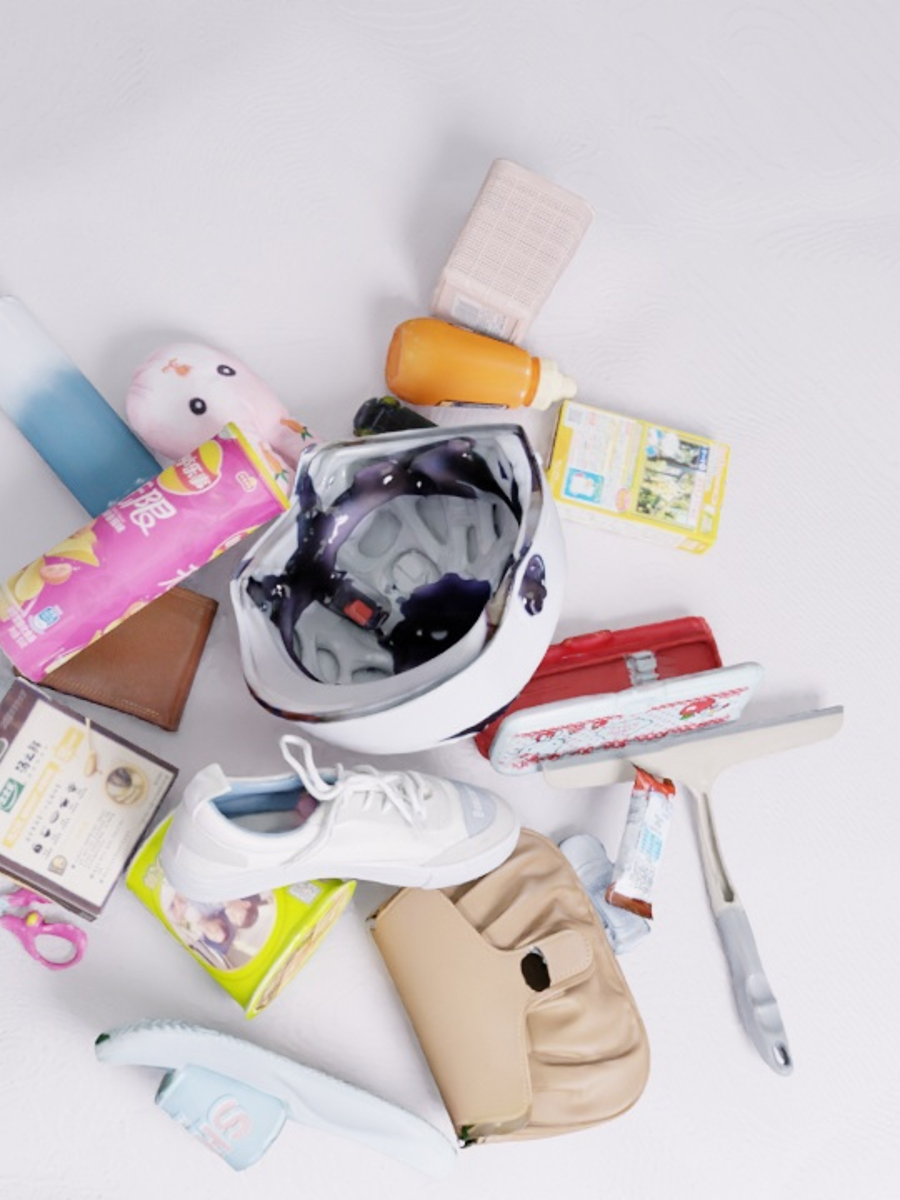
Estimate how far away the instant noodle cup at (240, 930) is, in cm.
100.9
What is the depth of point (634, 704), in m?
1.05
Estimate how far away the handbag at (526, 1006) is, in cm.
102.0
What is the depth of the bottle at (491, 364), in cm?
118.1
